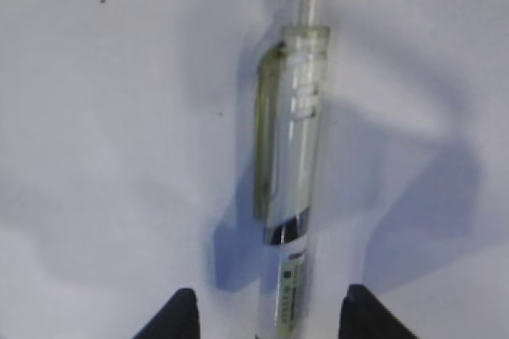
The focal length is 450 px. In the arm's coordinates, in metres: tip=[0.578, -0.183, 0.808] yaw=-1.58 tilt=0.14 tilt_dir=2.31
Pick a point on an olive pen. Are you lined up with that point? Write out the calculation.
Olive pen: at (287, 241)
Spot straight below the gripper: (266, 295)
Offset right in the image ≈ 0.005 m
Offset up in the image ≈ 0.016 m
Image right, in the arm's axes = (cos(yaw), sin(yaw)) = (cos(-1.58), sin(-1.58)) = (-0.009, -1.000)
Image up, in the arm's axes = (-sin(yaw), cos(yaw)) = (1.000, -0.009)
Move = offset right × image right + offset up × image up = 0.005 × (-0.009, -1.000) + 0.016 × (1.000, -0.009) = (0.016, -0.005) m
Goal = tip + move = (0.578, -0.183) + (0.016, -0.005) = (0.594, -0.188) m
Distance to move = √(0.016² + (-0.005)²) = 0.017 m
Lined up (within 0.02 m)? 0.017 < 0.02, so yes
